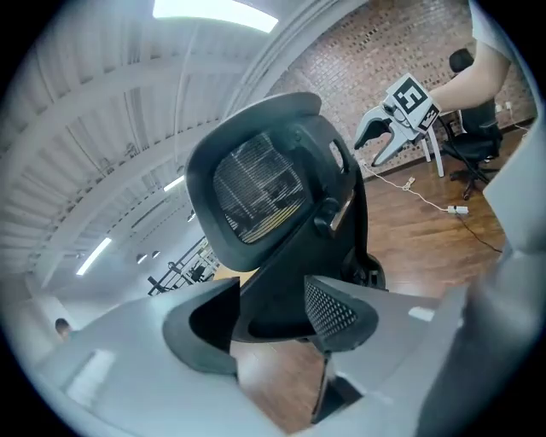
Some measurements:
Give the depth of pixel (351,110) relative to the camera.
152.2 cm

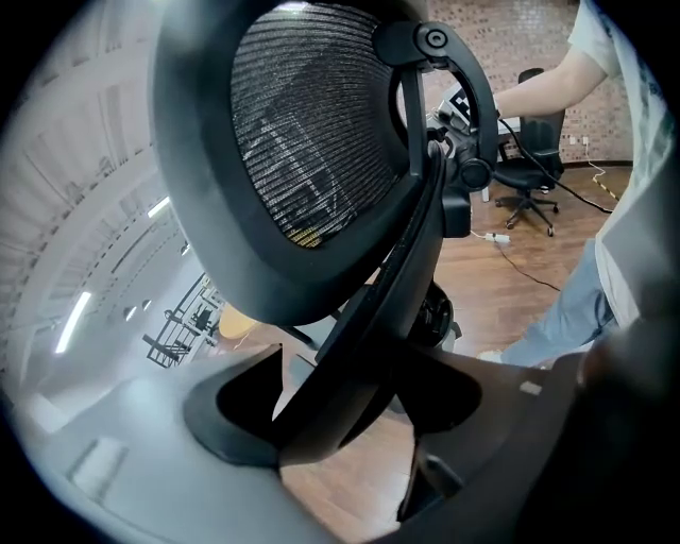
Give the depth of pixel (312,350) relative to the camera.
142.3 cm

